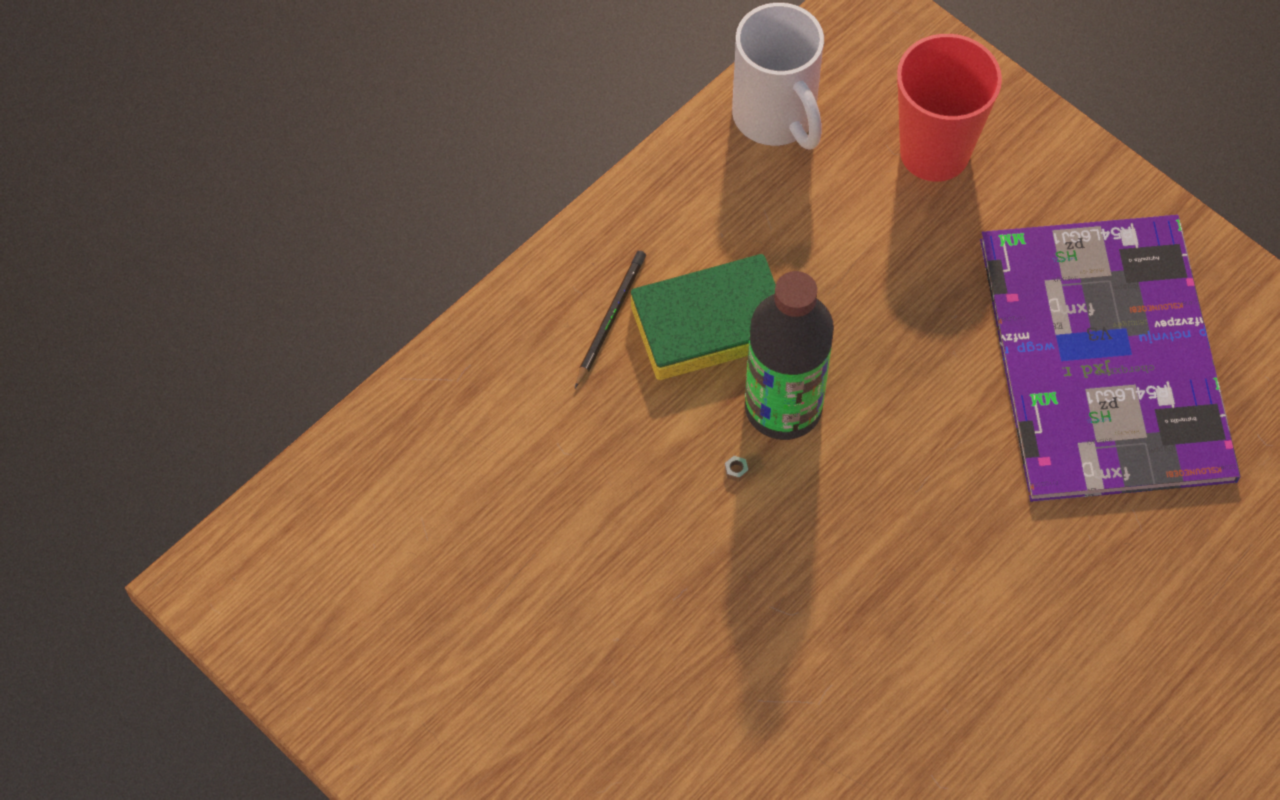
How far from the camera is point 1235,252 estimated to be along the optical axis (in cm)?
189.8

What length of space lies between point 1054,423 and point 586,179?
98.2 centimetres

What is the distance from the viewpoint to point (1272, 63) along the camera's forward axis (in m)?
2.749

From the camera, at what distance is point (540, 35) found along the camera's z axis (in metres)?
2.771

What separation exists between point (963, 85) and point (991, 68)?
4.7 cm

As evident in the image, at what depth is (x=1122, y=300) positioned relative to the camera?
6.115ft

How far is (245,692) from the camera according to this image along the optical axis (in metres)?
1.730

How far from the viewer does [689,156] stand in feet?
6.370

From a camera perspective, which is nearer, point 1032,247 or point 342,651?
point 342,651

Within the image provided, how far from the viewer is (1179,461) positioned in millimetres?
1799

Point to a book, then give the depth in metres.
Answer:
(1107,359), 1.840 metres

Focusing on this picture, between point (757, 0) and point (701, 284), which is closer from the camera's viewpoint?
point (701, 284)

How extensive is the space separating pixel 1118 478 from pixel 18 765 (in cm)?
117.8

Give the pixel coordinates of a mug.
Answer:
(778, 94)

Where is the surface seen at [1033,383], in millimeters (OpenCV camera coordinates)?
(304, -13, 1830)

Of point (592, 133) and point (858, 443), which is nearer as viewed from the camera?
point (858, 443)

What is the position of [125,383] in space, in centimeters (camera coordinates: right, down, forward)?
(-55.7, -1.8, 256.2)

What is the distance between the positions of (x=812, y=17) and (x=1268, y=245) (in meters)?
0.950

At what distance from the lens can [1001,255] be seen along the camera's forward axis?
1.883 metres
